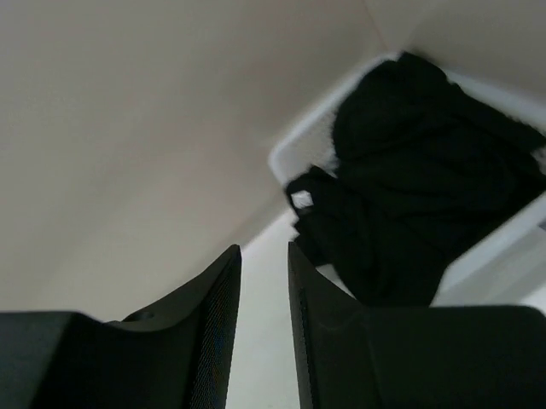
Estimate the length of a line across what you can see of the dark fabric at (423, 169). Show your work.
Real size ≈ 26.2 cm
Edges: (339, 274), (479, 101)
Apparent size = √((479 − 339)² + (274 − 101)²) = 223 px
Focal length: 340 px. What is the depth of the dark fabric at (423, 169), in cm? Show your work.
Distance = focal length × real size / apparent size = 340 × 26.2 / 223 = 39.9 cm
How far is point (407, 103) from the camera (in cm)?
46.8
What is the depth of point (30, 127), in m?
0.421
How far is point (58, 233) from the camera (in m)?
0.524
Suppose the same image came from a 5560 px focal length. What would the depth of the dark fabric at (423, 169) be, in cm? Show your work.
Distance = focal length × real size / apparent size = 5560 × 26.2 / 223 = 653.2 cm
